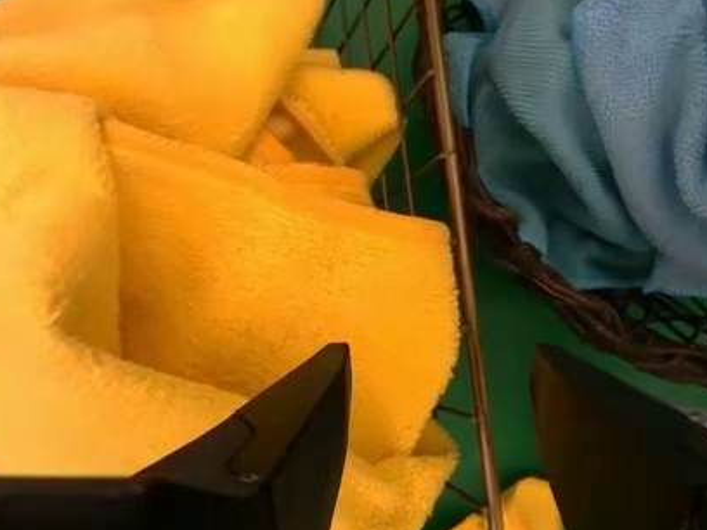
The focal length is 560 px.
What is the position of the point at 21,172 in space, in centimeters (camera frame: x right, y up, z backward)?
(-8.1, 2.3, -14.0)

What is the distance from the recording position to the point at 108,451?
0.414 feet

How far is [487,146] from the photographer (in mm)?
238

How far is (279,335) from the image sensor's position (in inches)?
6.50

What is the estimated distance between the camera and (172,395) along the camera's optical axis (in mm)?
128

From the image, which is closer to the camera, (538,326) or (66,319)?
(66,319)

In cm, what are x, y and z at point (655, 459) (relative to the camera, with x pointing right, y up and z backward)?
(3.4, -2.2, -6.1)

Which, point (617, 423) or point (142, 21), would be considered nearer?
point (617, 423)

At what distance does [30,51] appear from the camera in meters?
0.17

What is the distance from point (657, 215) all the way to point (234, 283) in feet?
0.53

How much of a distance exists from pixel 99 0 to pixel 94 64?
0.07m

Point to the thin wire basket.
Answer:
[444, 210]

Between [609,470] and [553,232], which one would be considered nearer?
[609,470]

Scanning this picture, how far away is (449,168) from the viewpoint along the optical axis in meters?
0.18

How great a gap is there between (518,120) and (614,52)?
0.04 m

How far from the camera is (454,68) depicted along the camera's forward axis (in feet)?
0.78

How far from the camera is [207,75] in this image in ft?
0.58

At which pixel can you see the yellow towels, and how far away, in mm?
[162, 253], 155 mm

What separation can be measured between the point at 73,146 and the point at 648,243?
0.22 metres
